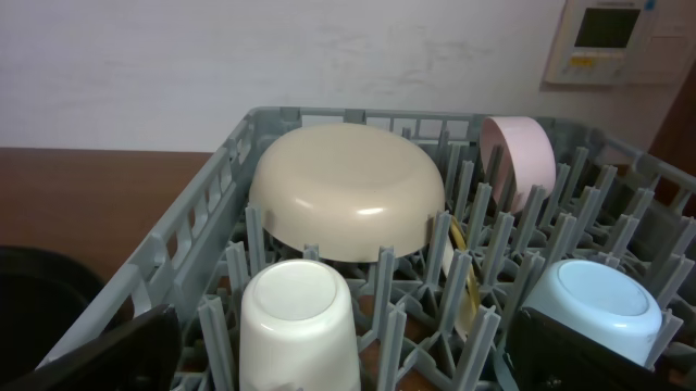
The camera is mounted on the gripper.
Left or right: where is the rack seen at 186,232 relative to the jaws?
left
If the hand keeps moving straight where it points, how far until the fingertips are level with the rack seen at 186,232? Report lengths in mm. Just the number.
175
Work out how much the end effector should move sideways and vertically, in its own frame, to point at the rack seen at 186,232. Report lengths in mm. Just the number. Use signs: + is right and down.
-130, 77
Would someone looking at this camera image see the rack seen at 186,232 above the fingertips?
yes
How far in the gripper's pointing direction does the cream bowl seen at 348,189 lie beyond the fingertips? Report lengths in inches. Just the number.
7.9
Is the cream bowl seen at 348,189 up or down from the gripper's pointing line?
down
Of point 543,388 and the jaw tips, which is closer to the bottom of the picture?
point 543,388
